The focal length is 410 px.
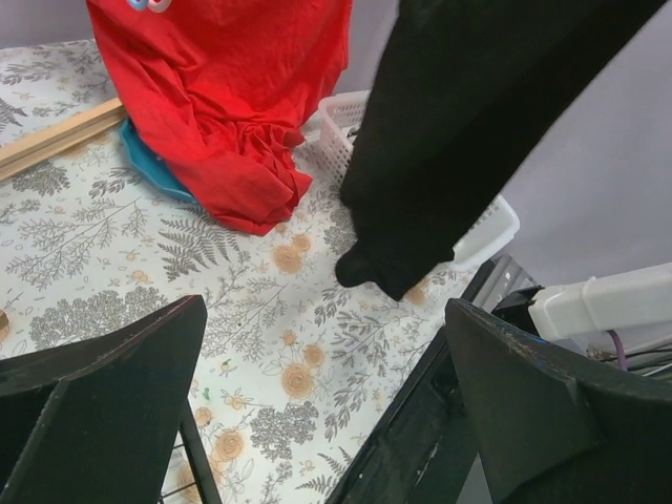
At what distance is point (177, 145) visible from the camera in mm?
545

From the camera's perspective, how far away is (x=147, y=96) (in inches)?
21.64

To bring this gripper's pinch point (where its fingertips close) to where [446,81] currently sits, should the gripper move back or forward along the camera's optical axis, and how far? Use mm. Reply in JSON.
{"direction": "forward", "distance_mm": 107}

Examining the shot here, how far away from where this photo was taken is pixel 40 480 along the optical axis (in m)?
0.068

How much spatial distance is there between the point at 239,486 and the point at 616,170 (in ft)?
2.355

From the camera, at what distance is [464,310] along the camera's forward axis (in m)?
0.129

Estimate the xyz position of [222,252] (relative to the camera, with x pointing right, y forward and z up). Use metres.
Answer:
(-0.138, 0.538, 0.004)

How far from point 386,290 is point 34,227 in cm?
38.7

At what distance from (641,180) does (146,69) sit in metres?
0.765

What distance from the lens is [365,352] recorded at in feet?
1.833

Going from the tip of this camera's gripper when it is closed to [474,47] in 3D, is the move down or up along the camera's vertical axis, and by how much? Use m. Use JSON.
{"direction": "up", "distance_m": 0.140}

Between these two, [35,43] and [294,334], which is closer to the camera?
[294,334]

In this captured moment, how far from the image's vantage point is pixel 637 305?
0.434m

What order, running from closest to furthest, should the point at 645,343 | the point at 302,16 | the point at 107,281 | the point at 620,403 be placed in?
1. the point at 620,403
2. the point at 107,281
3. the point at 302,16
4. the point at 645,343

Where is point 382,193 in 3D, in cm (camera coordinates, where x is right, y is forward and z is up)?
(4.0, 30.3, 4.6)

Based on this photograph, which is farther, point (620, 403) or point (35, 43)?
point (35, 43)

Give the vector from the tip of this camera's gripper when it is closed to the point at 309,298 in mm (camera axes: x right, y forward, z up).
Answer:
(-24, 414, -40)

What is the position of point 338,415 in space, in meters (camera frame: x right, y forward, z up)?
(0.013, 0.492, -0.191)

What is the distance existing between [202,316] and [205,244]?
0.405 m

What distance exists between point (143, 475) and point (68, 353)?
0.119ft

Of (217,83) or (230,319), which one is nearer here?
(230,319)

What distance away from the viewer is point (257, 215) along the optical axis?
567 mm

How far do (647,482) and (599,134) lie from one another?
2.457ft

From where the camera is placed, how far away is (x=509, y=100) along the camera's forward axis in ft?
0.814

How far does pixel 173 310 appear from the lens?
0.123 metres

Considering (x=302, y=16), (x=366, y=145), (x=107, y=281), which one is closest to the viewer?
(x=366, y=145)

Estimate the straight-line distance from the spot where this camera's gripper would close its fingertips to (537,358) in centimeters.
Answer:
7.7
